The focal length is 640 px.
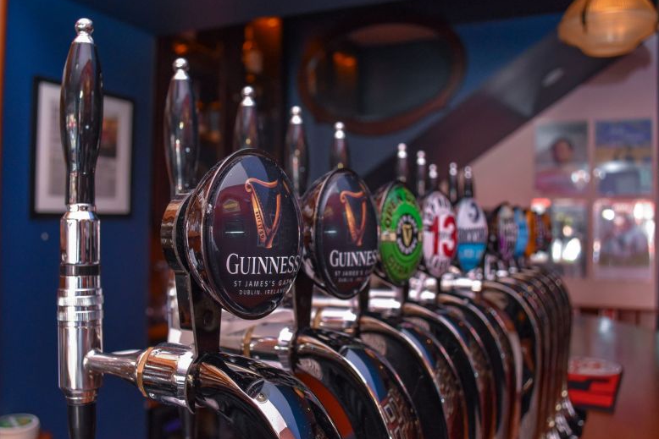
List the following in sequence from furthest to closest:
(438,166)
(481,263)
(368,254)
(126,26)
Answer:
(438,166), (126,26), (481,263), (368,254)

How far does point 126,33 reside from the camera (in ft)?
9.08

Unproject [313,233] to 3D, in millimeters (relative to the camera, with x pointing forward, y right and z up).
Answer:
(706, -17, -15)

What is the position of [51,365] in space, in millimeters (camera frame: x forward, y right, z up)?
(2418, -1062, -559)

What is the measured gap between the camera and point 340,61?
493 cm

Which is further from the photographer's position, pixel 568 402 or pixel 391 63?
pixel 391 63

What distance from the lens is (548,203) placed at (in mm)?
5434

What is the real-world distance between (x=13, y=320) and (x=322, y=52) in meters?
3.14

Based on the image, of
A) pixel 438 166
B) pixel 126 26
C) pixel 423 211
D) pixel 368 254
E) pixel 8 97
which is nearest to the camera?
pixel 368 254

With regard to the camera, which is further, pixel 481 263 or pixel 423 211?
pixel 481 263

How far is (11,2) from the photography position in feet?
7.40

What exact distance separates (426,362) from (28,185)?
2010mm

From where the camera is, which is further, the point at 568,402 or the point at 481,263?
the point at 568,402

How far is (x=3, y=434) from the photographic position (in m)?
2.01

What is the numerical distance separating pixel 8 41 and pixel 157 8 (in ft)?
1.83

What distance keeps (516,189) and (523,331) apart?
4.47 meters

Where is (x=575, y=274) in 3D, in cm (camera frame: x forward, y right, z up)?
(540, 205, -46)

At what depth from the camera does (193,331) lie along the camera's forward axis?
1.85 ft

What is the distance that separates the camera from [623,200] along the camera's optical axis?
5.31 m

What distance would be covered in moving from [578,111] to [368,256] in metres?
5.04

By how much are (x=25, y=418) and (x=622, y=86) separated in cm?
490

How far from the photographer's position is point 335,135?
3.10 feet

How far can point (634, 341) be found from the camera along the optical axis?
2.96m
